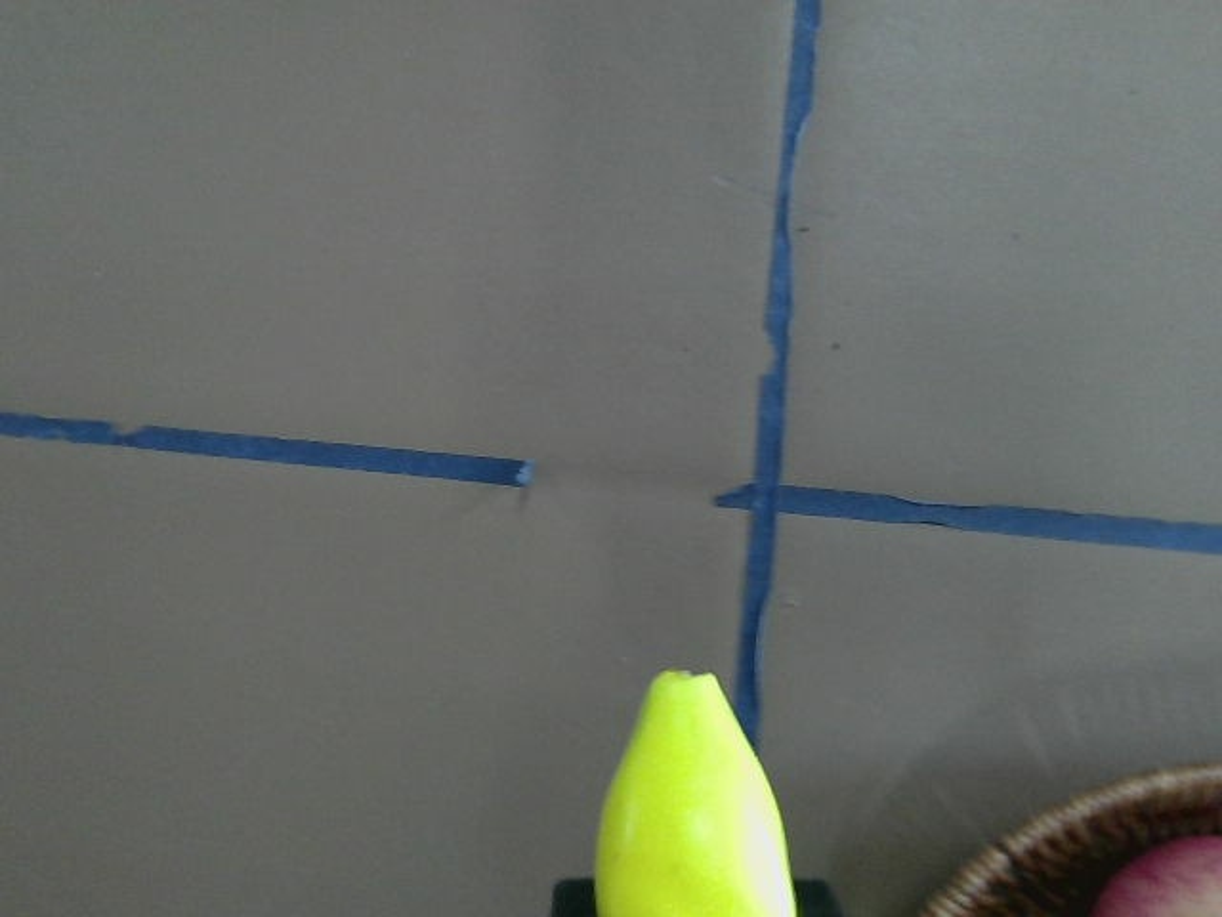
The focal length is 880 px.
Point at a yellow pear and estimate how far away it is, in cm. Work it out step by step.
Location: (690, 831)
Edge pixels: (608, 793), (772, 793)
Apparent size = 772 - 608 = 164 px
Actual size ≈ 2.6 cm
Distance = focal length × actual size / apparent size = 880 × 2.6 / 164 = 14.0 cm
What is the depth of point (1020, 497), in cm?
30.6
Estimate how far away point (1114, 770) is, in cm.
29.3
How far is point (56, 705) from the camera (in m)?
0.366
